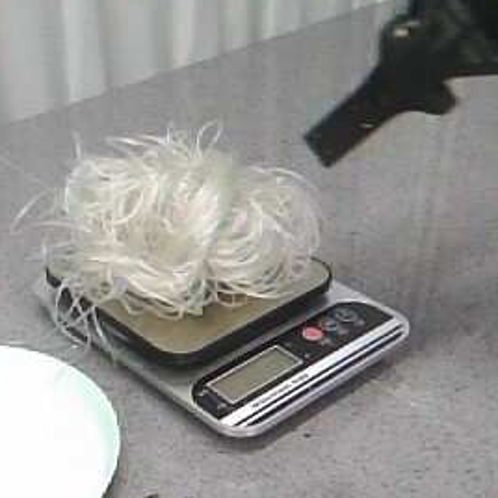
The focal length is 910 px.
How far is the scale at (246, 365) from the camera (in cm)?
53.9
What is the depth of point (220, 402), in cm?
48.0
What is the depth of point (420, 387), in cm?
51.8
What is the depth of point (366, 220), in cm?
67.6
